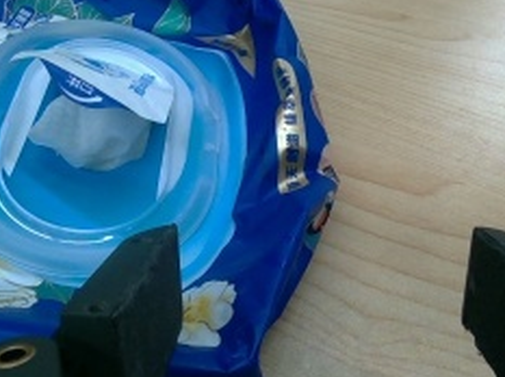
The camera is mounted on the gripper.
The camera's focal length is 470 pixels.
Okay, and how long is the white wipe seen at (98, 137)?
3.3 cm
Measure the width of the white wipe seen at (98, 137) from the image.
1.9 cm
Judging from the image, how far is the white wipe seen at (98, 137) from the wipes pack seen at (131, 124)?
1.1 cm
How far back from the lens is the wipes pack seen at (131, 124)?
14.7 cm
